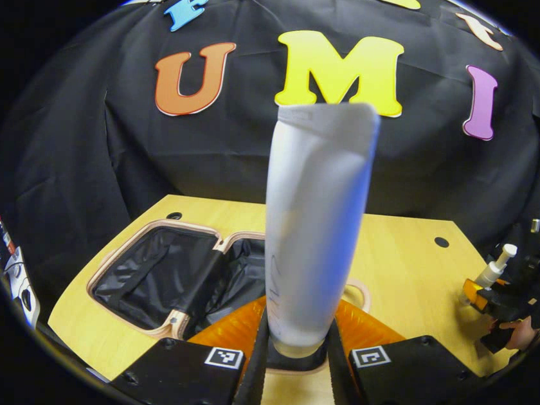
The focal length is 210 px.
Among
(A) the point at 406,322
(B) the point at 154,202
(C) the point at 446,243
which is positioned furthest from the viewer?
(B) the point at 154,202

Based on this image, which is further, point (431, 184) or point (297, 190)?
point (431, 184)

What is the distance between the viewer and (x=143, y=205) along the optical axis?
774 millimetres

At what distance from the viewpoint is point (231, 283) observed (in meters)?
0.353

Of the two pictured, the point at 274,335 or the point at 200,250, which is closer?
the point at 274,335

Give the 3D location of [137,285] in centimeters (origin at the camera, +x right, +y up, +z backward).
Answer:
(-25.3, -16.5, -28.8)

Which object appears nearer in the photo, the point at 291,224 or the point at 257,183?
the point at 291,224

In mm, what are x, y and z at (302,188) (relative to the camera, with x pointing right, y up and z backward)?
(10, 5, -63)

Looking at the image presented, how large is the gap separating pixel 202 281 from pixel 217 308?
2.38 inches

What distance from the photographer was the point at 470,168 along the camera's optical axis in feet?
1.251

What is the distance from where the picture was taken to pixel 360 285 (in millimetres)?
288

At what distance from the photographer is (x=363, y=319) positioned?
0.091 meters

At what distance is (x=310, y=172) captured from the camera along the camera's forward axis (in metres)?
0.060

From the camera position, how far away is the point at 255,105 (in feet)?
1.603

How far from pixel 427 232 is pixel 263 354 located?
2.027 feet

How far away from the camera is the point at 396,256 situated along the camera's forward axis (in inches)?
15.96

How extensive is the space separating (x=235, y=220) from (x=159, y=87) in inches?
22.96

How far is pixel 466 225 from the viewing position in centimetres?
46.6

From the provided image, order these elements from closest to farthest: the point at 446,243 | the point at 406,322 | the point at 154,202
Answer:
the point at 406,322 → the point at 446,243 → the point at 154,202

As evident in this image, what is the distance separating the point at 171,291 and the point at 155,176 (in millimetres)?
564

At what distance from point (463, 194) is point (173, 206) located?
96.0 cm

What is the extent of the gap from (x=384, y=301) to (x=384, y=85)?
1.834 ft

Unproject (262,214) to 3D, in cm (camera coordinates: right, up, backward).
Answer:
(-2.2, -4.0, -59.9)
